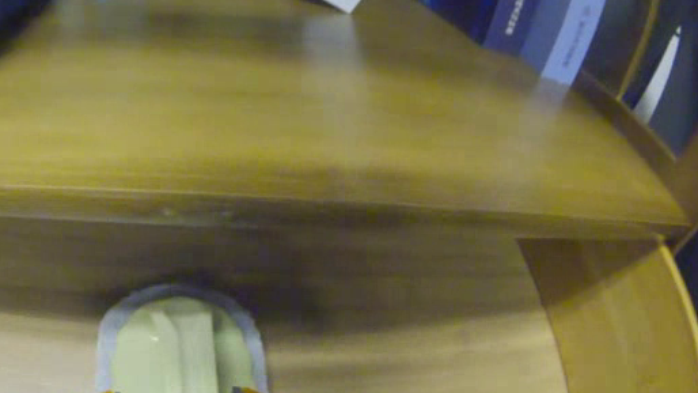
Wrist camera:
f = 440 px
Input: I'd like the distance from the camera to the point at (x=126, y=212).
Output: Around 98 millimetres
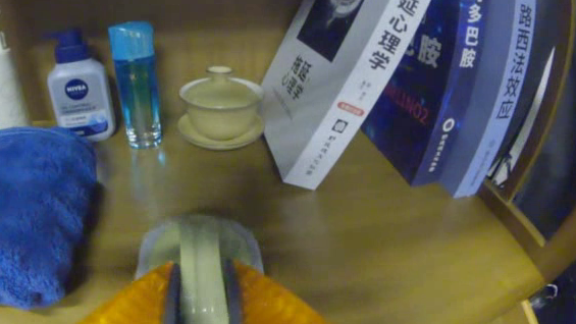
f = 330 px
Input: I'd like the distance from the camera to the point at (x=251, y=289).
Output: Around 120 millimetres
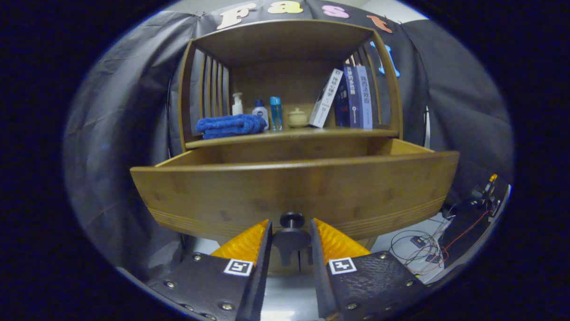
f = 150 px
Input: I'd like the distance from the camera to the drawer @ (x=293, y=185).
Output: Around 148 millimetres
